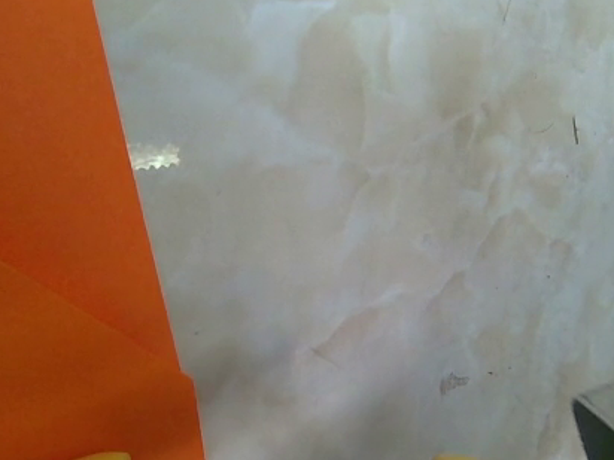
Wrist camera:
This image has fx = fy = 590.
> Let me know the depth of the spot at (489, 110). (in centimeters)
about 15.7 centimeters
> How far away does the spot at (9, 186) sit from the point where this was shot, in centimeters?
about 7.4 centimeters
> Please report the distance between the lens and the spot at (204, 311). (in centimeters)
about 10.0 centimeters
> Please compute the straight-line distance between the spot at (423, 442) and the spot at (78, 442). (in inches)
about 3.9 inches
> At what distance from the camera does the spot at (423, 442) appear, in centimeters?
about 15.4 centimeters
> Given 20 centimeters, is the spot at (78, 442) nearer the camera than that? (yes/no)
yes
